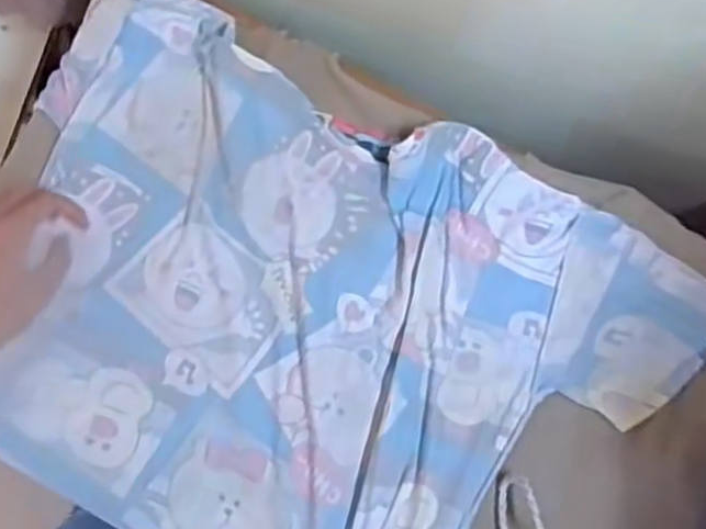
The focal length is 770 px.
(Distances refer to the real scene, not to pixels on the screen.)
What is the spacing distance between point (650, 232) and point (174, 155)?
44.8 cm

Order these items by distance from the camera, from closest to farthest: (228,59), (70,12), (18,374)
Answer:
(18,374) → (228,59) → (70,12)

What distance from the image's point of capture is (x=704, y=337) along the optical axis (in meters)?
0.737

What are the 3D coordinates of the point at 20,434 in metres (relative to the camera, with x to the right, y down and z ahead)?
(-0.288, 0.147, 0.624)

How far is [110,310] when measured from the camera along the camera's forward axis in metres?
0.661

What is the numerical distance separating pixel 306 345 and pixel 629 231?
31.3 centimetres

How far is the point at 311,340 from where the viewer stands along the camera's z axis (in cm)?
67.6

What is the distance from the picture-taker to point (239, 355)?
671mm

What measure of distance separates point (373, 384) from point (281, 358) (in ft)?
0.272

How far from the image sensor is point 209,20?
28.78 inches

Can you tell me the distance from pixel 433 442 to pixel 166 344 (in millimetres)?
245

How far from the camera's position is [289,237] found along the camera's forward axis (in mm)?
695

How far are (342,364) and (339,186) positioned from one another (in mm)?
164

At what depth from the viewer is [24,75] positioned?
2.811 ft

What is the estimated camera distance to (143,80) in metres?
0.722

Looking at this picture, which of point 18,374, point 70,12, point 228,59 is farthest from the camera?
point 70,12

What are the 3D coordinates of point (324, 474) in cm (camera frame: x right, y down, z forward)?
(-2.7, 17.9, 65.3)

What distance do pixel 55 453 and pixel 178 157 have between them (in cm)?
29.4

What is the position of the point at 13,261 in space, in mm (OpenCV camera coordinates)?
(-245, -2, 524)

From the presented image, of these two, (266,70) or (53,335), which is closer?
(53,335)

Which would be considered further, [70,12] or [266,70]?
[70,12]

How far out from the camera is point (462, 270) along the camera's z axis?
2.363ft
